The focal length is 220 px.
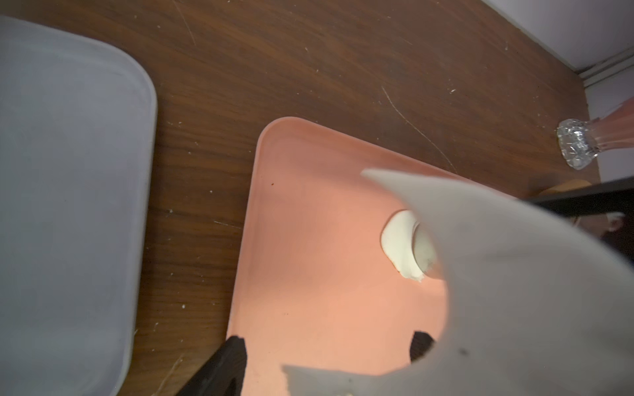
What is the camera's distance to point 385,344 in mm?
211

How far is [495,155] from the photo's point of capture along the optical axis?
1.121 feet

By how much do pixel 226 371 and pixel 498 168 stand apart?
42.2 centimetres

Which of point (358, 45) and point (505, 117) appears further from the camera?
point (505, 117)

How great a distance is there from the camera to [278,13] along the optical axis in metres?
0.23

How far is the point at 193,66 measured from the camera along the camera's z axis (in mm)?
183

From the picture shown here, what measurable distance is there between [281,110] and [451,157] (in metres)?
0.23

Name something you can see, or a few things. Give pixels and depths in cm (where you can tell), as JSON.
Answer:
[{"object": "dough", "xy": [398, 240], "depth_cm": 23.6}, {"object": "ragged white scrap", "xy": [497, 274]}, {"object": "steel ring cutter", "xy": [424, 246]}]

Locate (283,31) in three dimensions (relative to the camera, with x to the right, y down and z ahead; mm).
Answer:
(-34, -171, 225)

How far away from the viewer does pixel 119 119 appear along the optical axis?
0.15 m

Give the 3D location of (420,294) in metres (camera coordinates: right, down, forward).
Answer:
(0.110, 0.083, 0.237)

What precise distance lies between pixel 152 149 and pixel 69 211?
0.06 meters

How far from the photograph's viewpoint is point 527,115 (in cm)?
40.5

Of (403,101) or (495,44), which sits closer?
(403,101)

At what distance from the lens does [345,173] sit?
225 millimetres

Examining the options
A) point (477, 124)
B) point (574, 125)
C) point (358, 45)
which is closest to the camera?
point (358, 45)

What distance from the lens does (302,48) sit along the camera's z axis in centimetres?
23.1

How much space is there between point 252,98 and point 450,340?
0.21 meters
